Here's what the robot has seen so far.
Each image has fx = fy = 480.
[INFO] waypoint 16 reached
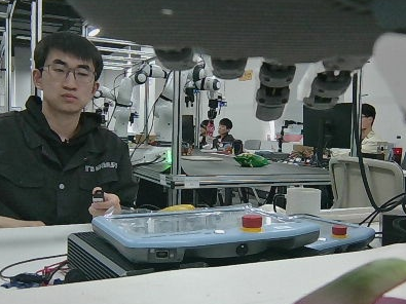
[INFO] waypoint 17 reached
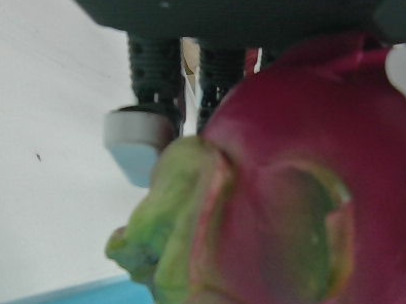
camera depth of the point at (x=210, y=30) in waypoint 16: 9.6cm
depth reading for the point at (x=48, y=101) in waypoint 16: 129.0cm
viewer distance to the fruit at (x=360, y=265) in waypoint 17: 8.1cm
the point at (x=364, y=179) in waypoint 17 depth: 8.3cm
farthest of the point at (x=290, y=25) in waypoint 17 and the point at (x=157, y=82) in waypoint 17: The point at (x=157, y=82) in waypoint 17
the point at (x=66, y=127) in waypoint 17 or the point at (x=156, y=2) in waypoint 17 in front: The point at (x=156, y=2) in waypoint 17
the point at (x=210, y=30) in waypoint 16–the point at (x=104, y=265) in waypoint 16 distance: 56.6cm
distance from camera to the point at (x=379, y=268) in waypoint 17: 8.2cm
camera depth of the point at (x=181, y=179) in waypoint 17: 9.5cm
